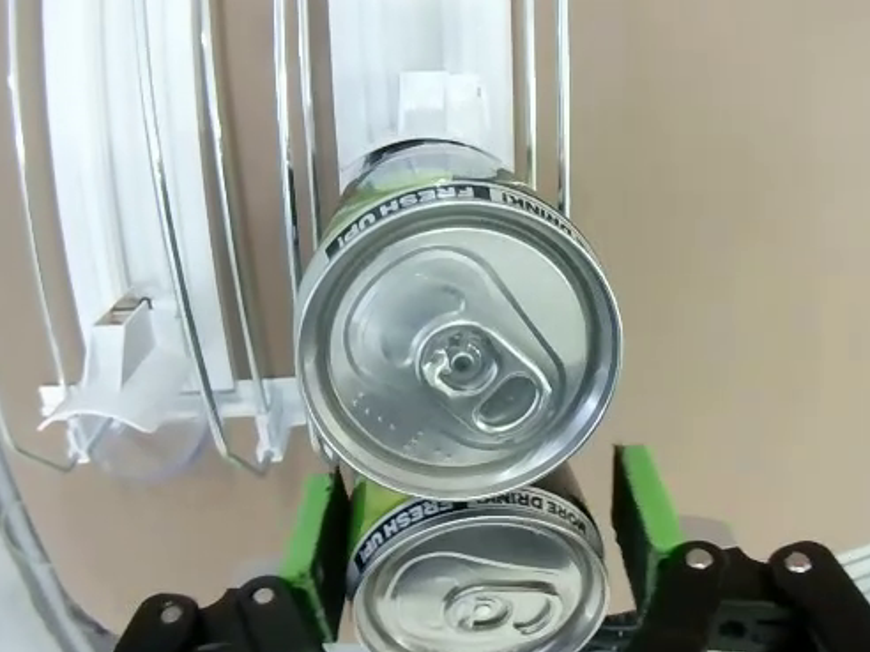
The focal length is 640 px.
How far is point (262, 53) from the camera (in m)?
0.216
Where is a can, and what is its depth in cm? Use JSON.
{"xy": [458, 324], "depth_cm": 10.2}
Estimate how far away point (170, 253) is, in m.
0.233
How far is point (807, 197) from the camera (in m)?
0.255
